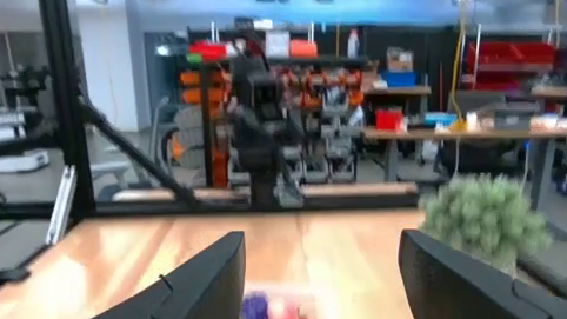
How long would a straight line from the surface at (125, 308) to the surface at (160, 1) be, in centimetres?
551.0 cm
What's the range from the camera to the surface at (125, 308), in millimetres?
61 mm
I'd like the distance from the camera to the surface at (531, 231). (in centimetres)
42.9 cm
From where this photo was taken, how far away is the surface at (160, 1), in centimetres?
495.0 cm
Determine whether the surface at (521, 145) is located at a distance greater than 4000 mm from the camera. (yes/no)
no
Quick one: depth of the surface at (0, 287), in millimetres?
501 mm
